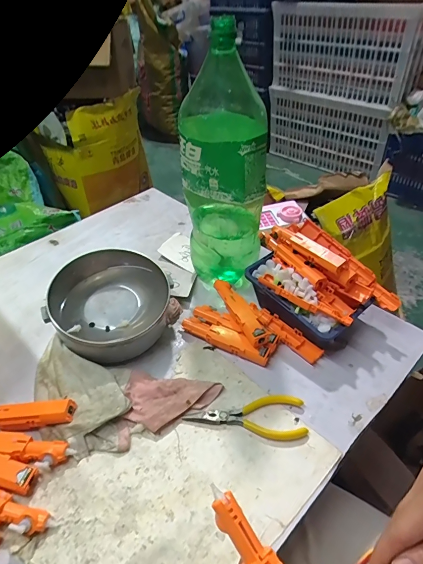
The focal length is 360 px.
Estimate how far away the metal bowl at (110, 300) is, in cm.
46.3
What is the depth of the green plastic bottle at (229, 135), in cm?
46.6
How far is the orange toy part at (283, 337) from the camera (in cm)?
47.7
